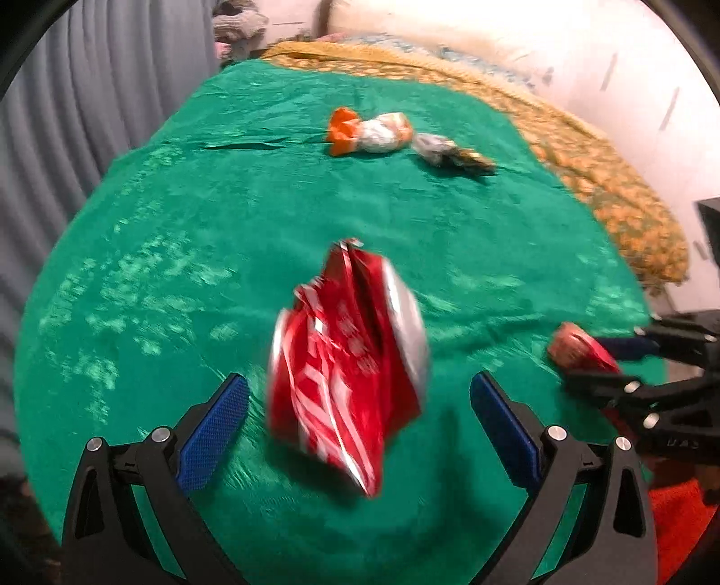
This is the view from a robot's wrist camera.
(1) Which has more distance from the camera: the green bedspread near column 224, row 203 or the dark gold-tipped wrapper near column 450, row 153?
(1) the green bedspread
(2) the dark gold-tipped wrapper
Solution: 2
(2) Before the grasp: does the crushed red can fit within a 10 cm grip aperture?
(1) Yes
(2) No
Solution: 1
(3) Depth reading at the orange-and-white wrapper near column 369, row 133?
(1) 11.8 cm
(2) 24.0 cm
(3) 5.8 cm
(4) 48.6 cm
Solution: 2
(4) From where this photo was taken, how far away is the crushed red can?
(1) 9.1 cm
(2) 4.2 cm
Solution: 1
